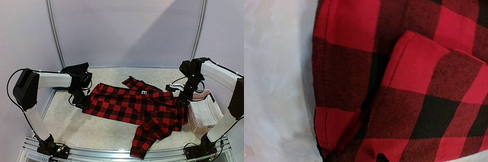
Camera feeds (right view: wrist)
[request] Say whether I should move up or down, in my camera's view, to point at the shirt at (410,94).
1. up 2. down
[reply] 1
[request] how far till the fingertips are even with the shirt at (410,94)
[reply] 1.7cm
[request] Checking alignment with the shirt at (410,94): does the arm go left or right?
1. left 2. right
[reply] 2
